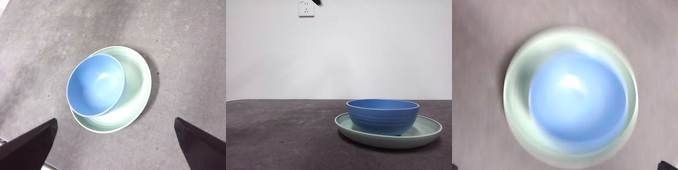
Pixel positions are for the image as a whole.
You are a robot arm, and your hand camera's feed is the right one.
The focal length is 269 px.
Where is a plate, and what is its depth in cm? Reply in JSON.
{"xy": [520, 101], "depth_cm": 38.9}
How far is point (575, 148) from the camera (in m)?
0.397
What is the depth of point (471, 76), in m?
0.392
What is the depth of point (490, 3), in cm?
40.8
